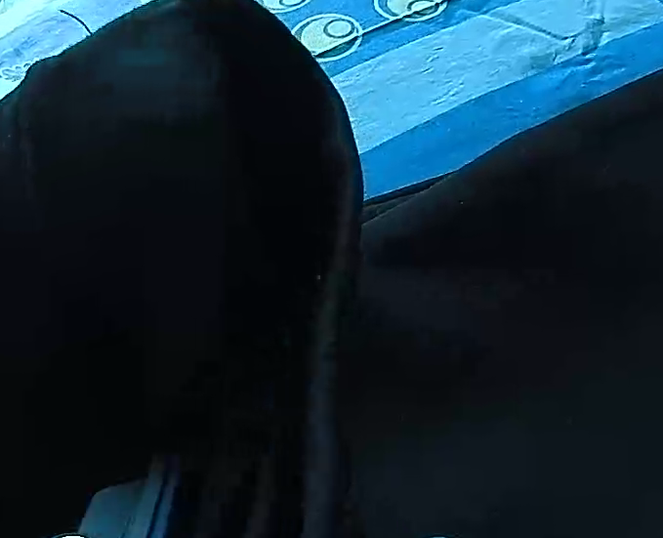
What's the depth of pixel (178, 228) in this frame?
10.0 centimetres.
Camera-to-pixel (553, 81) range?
21.6 centimetres.
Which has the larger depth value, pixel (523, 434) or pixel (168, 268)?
Pixel (523, 434).
